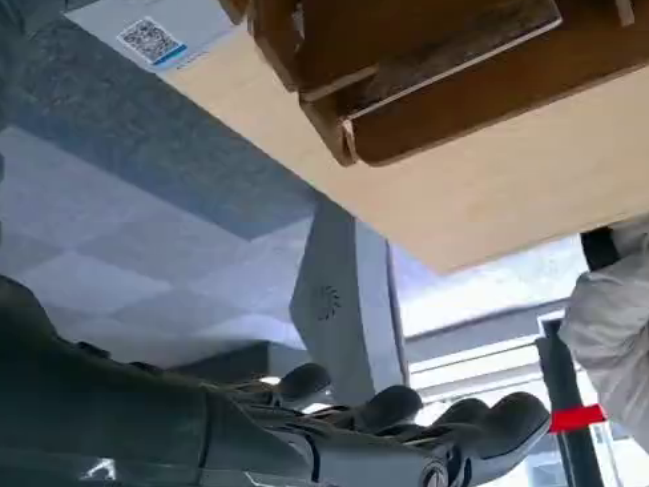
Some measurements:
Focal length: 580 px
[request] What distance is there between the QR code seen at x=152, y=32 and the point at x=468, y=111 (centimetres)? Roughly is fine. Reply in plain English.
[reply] It's about 17 centimetres.
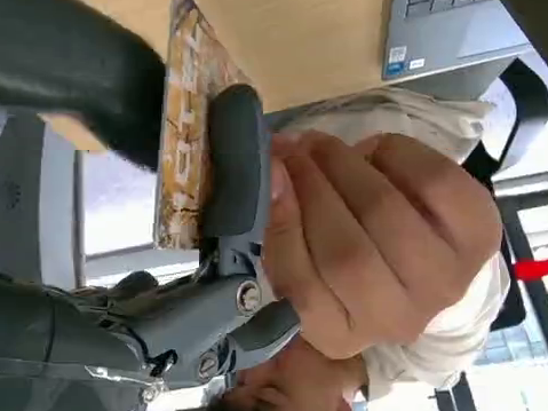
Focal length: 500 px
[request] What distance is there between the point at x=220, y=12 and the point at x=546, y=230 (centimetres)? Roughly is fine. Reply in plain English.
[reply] It's about 317 centimetres.
